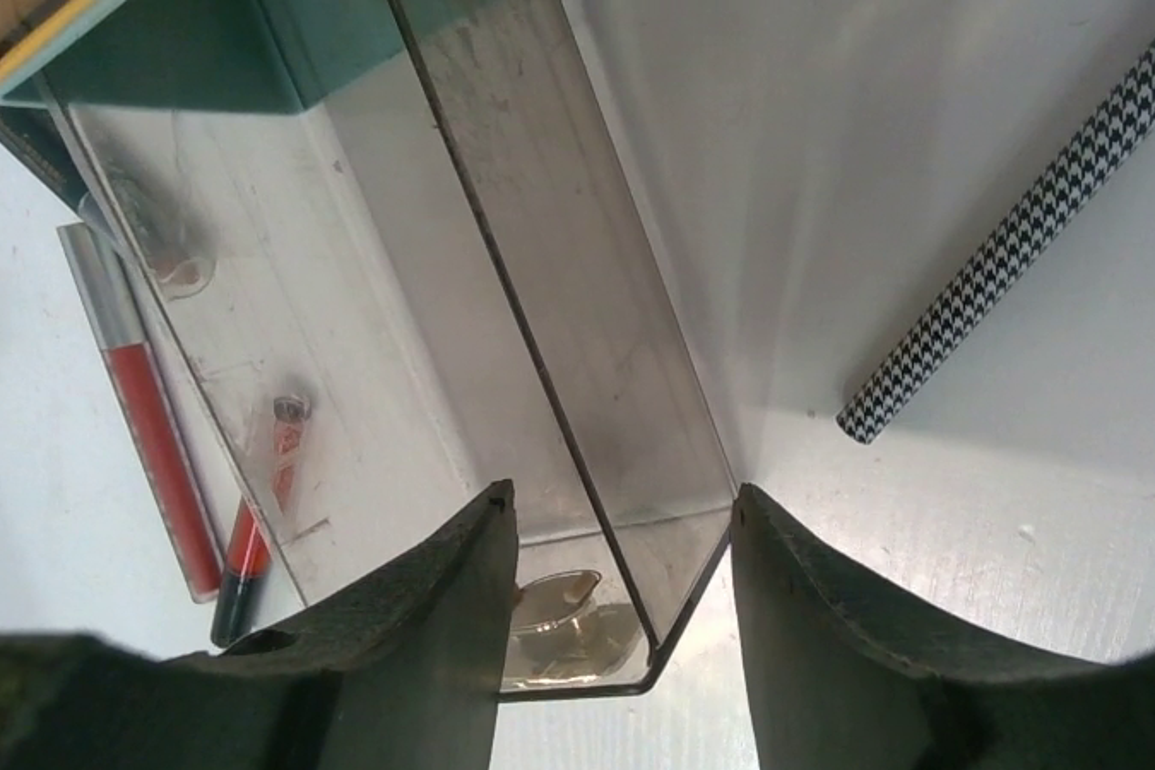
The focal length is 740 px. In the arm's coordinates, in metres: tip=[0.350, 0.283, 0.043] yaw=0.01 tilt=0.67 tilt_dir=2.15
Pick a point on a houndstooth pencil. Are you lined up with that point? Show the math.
Houndstooth pencil: at (1152, 86)
Where the gripper would land if it went straight down: (681, 436)
Offset right in the image ≈ 0.082 m
Offset up in the image ≈ 0.076 m
Image right, in the arm's axes = (cos(yaw), sin(yaw)) = (cos(0.01), sin(0.01)) = (1.000, 0.010)
Image up, in the arm's axes = (-sin(yaw), cos(yaw)) = (-0.010, 1.000)
Move = offset right × image right + offset up × image up = 0.082 × (1.000, 0.010) + 0.076 × (-0.010, 1.000) = (0.081, 0.077) m
New position = tip + move = (0.350, 0.283) + (0.081, 0.077) = (0.431, 0.360) m
Length of the move = √(0.081² + 0.077²) = 0.112 m
Lined up (within 0.02 m)? 0.112 ≥ 0.02, so no
